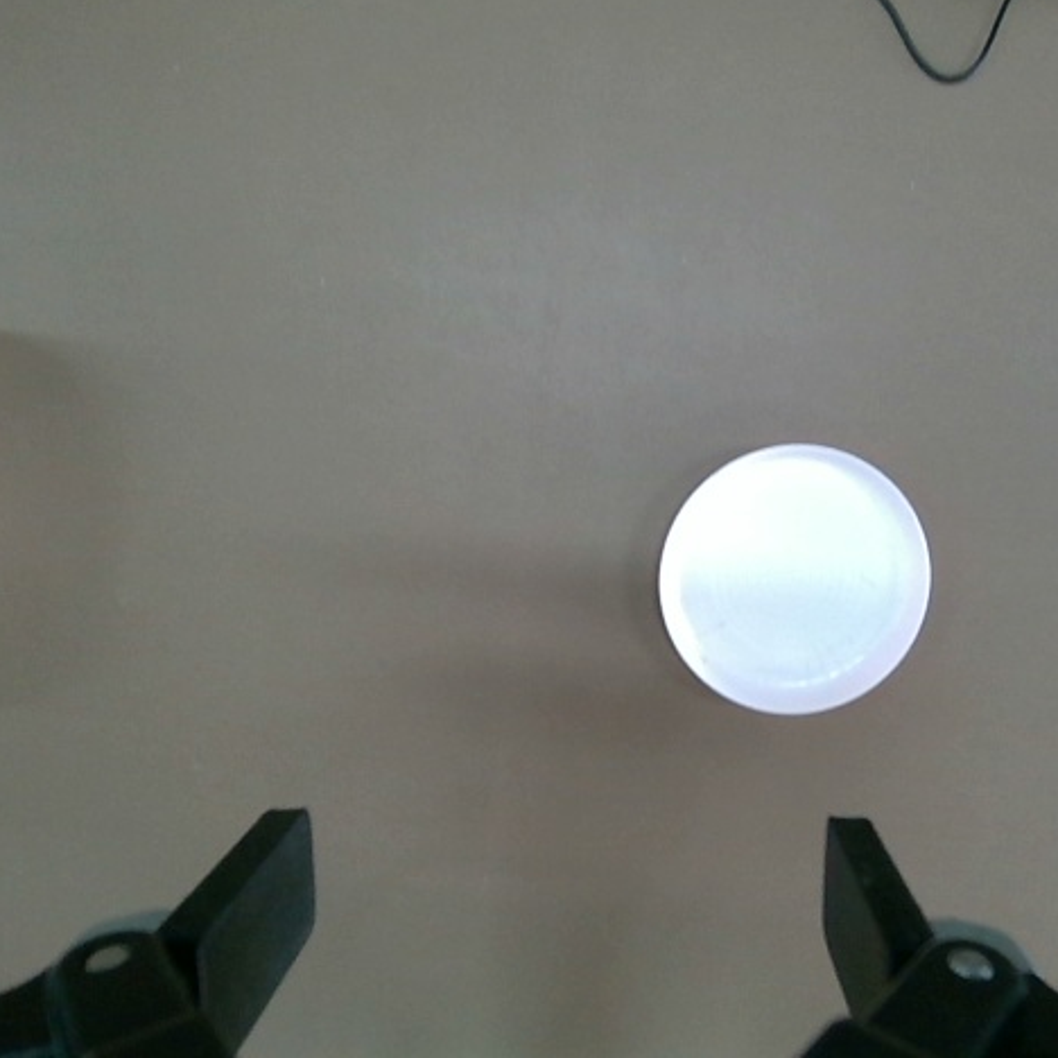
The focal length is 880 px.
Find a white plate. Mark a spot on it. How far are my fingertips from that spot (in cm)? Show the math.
Where the fingertips would meet: pixel (576, 837), depth ≈ 16.4 cm
White plate: pixel (796, 554), depth ≈ 61.0 cm
Ahead = object depth − fingertip depth = 61.0 − 16.4 = 44.6 cm
Right of the fingertips ≈ 12.4 cm
Down from the fingertips ≈ -3.5 cm
Straight-line distance = √(ahead² + right² + down²) = √(44.6² + 12.4² + (-3.5)²) = 46.4 cm
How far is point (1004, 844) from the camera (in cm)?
64.2
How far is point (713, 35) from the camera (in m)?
0.57
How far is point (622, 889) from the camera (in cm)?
63.8
